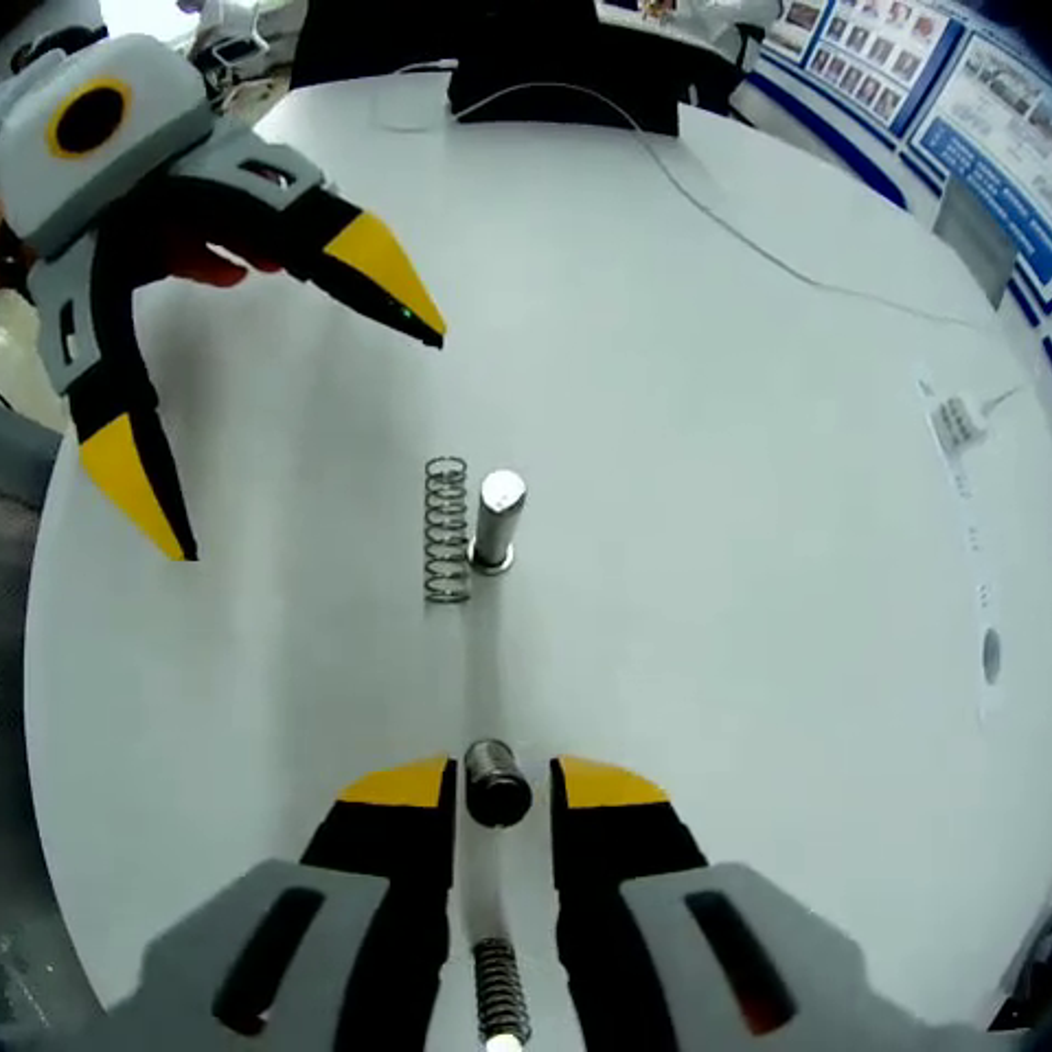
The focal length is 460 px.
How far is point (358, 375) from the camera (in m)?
0.188
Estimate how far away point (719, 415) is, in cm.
20.0
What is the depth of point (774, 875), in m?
0.139
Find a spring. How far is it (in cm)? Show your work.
Pixel: (443, 502)
Edge pixels: (447, 456), (447, 601)
Apparent span = 601 - 456 = 145 px
Physical span ~ 5.7 cm
Depth = focal length * physical span / apparent span = 460 * 5.7 / 145 = 18.1 cm
